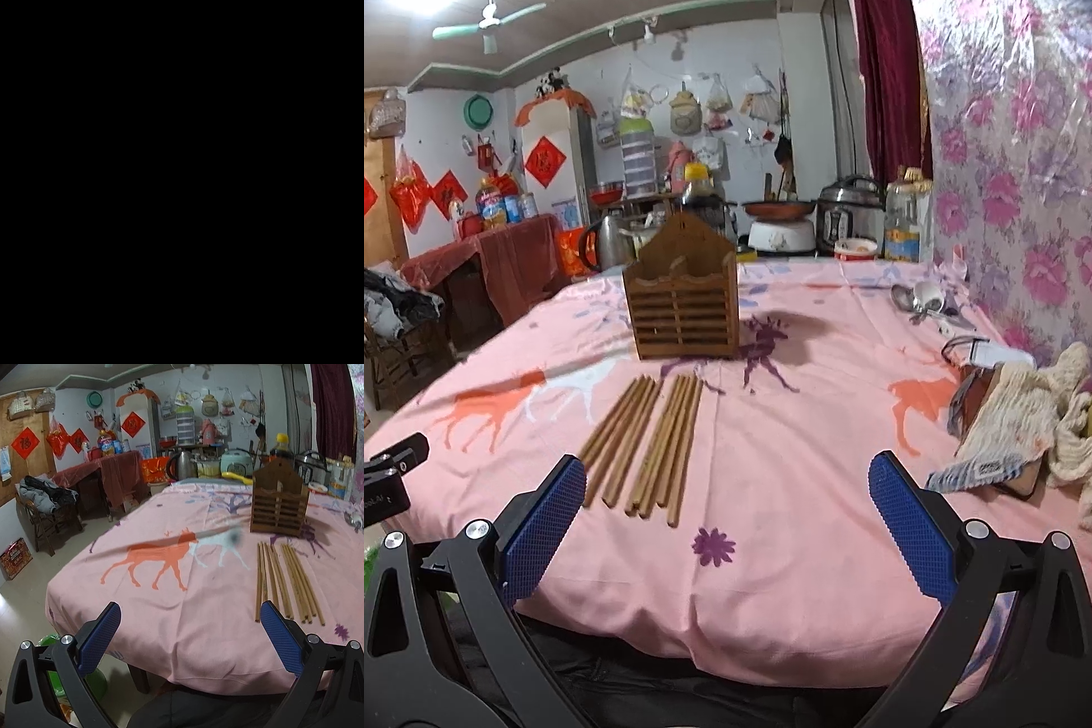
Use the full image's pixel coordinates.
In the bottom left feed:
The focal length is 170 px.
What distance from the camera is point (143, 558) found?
36.3 cm

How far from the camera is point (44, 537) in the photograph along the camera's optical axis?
135.7cm

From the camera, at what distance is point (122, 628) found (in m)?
0.222

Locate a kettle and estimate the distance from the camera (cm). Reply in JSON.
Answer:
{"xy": [181, 465], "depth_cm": 108.2}

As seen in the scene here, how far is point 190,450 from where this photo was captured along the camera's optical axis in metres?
2.097

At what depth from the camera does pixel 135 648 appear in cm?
20.5

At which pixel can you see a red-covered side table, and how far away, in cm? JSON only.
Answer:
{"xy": [101, 473], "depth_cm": 147.5}

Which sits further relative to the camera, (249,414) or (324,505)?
(249,414)

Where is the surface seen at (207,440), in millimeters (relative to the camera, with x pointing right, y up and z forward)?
(321, 1390, 1935)

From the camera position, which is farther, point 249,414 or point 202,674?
point 249,414

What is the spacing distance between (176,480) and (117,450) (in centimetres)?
113.7

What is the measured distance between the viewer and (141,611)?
9.71 inches

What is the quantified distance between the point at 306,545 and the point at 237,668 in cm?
33.8

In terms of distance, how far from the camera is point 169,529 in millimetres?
466

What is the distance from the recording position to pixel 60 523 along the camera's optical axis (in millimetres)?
1906

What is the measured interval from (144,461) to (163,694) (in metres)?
2.333

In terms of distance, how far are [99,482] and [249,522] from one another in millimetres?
1723

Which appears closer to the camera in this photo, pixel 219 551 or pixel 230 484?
pixel 219 551

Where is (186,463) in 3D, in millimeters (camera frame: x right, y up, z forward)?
(23, 555, 1066)
